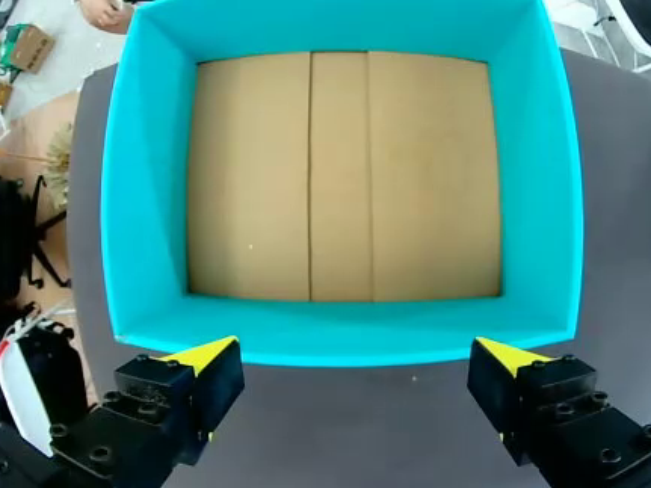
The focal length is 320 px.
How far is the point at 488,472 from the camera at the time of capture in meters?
0.34

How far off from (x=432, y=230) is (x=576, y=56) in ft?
1.14

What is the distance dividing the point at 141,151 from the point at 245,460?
411 millimetres

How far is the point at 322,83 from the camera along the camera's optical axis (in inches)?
12.63

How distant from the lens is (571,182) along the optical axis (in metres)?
0.18

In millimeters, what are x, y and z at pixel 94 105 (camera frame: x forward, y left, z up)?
(355, 356, 197)

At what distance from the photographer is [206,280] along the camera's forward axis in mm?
348

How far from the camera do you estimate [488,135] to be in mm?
311

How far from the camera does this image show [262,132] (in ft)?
1.08

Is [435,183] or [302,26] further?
[435,183]

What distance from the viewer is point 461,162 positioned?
0.32 metres

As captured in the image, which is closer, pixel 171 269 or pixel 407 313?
pixel 407 313

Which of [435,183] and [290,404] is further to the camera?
[290,404]

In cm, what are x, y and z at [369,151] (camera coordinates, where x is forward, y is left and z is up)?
(32.2, -4.5, 9.6)

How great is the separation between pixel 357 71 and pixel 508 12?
0.581 feet

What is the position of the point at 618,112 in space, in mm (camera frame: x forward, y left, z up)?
(288, -425, 187)

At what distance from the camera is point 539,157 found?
226 millimetres

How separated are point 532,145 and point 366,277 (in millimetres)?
213

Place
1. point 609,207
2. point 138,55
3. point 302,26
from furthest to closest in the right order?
point 609,207, point 302,26, point 138,55

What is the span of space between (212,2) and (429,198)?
0.964 feet

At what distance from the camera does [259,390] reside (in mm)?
359

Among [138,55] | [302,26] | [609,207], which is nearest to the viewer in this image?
[138,55]
